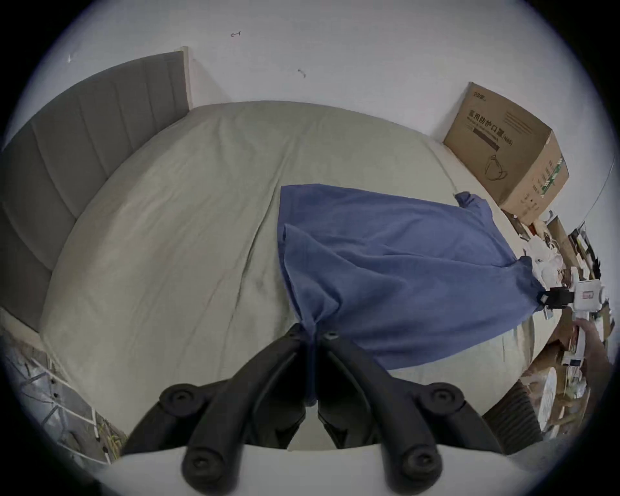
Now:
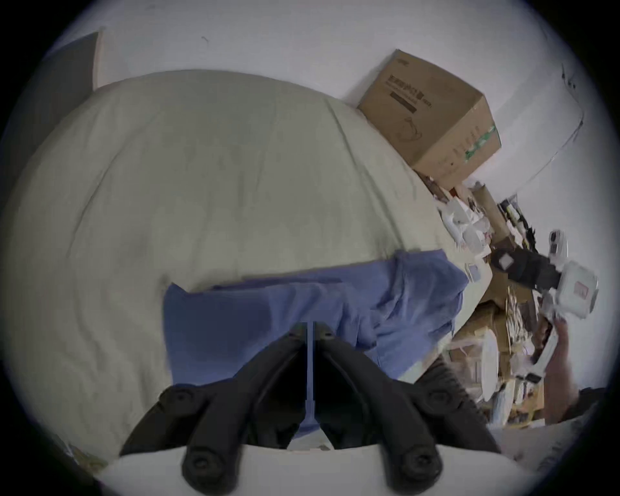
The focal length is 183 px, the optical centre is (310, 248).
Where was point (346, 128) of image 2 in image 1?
[448, 171]
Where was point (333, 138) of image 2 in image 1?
[445, 184]
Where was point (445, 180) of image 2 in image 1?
[526, 217]
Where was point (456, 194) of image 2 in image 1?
[535, 230]
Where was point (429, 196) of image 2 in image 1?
[515, 235]
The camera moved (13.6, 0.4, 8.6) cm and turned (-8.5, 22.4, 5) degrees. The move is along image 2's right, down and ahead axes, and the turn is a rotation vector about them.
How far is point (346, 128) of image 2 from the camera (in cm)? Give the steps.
In image 1: (448, 171)
Lens distortion: too large to triangulate
Depth ≈ 53.5 cm
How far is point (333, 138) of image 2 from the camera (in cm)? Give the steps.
In image 1: (445, 184)
Lens distortion: too large to triangulate
Depth ≈ 43.5 cm
